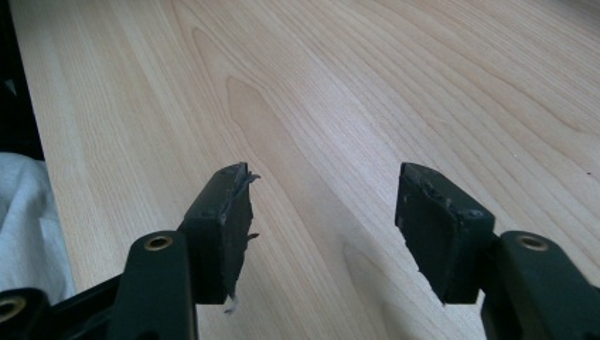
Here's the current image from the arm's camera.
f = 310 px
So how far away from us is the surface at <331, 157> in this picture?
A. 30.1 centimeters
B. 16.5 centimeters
B. 16.5 centimeters
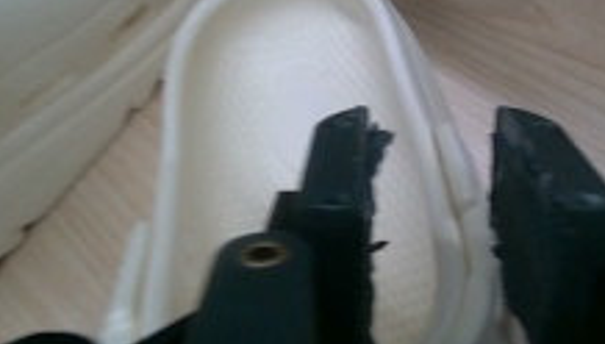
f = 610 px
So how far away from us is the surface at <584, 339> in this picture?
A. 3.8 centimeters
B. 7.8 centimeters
B. 7.8 centimeters
